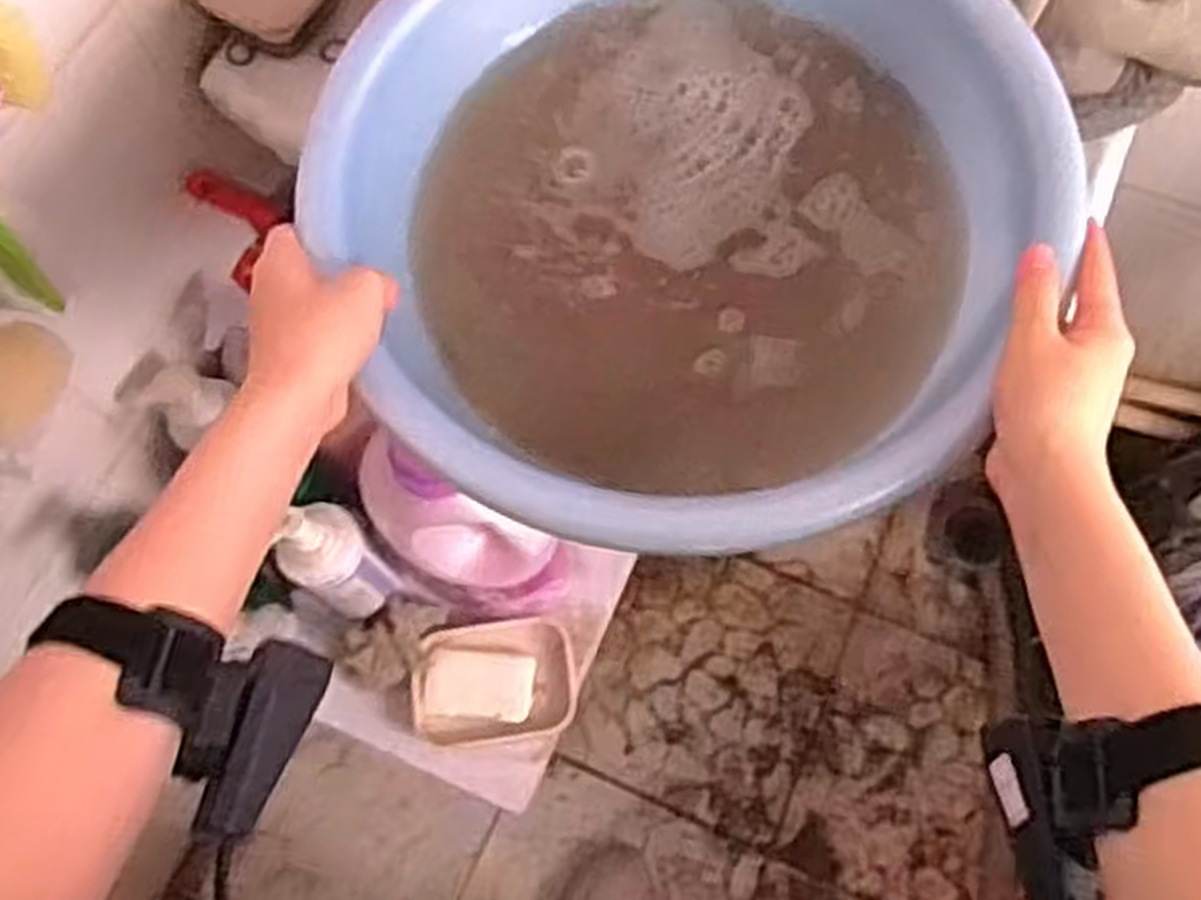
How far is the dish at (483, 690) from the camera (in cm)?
93.2
